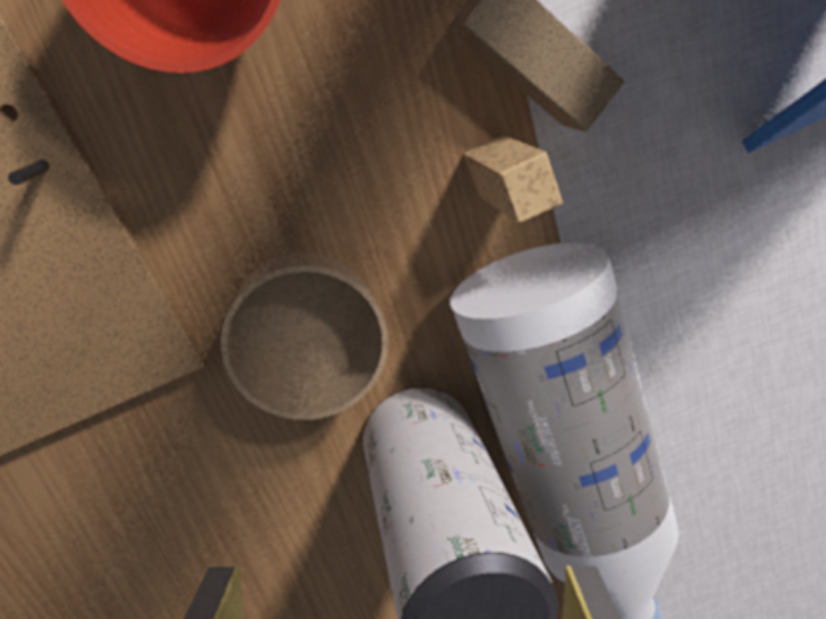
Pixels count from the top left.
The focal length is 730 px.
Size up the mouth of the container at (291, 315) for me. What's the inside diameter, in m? 0.06 metres
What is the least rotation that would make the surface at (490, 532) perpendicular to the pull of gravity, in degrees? 90°
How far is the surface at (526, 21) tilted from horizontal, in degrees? 0°
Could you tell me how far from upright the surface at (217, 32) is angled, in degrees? 20°
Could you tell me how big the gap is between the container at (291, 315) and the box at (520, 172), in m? 0.06 metres
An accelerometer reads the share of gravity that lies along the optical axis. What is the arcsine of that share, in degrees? 69°
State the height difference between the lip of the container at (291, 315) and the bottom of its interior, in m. 0.03 metres
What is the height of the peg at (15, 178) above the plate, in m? 0.03 metres
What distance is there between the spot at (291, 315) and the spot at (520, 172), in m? 0.12 metres
